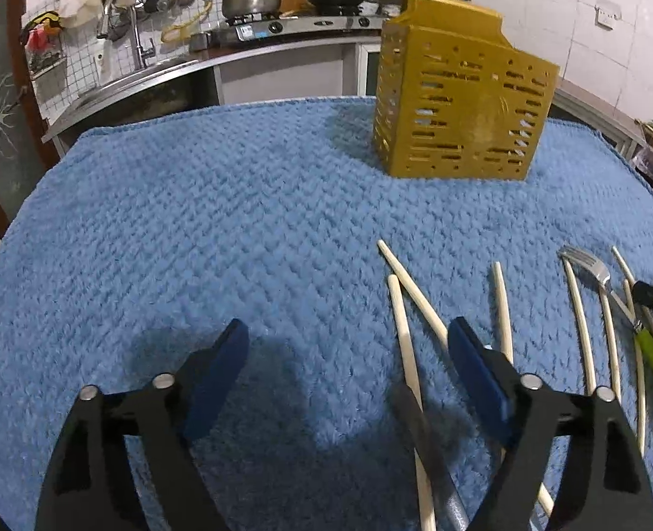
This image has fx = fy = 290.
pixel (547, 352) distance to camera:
13.2 cm.
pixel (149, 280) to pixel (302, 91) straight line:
110.8 cm.
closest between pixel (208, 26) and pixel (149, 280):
Pixel (149, 280).
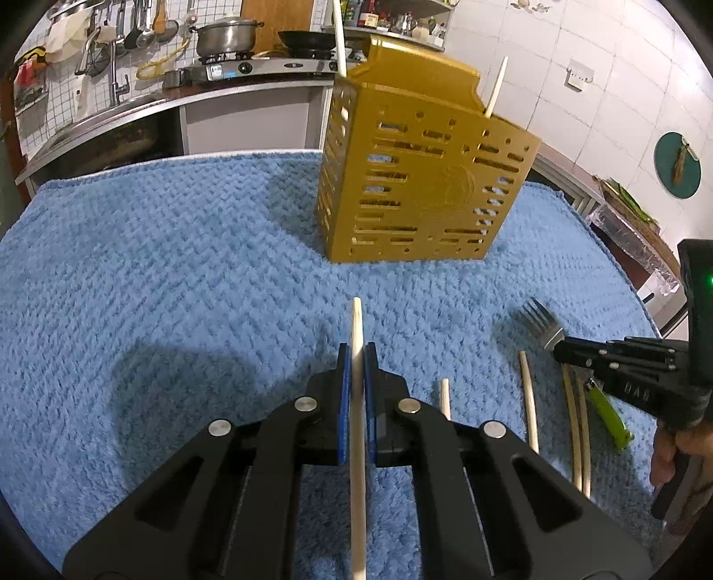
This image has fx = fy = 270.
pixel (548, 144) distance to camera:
107.6 cm.
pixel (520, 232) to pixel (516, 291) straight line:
12.5 cm.
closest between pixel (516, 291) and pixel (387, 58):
Pixel (387, 58).
